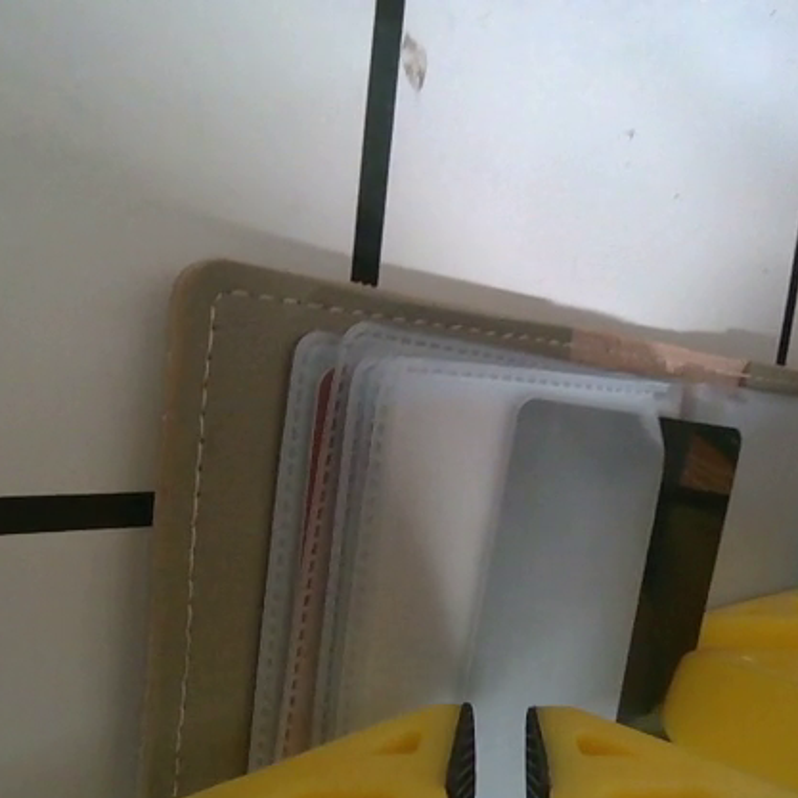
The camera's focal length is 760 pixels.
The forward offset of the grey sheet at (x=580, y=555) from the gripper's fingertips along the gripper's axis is 0.023 m.
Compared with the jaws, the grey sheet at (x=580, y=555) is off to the right.
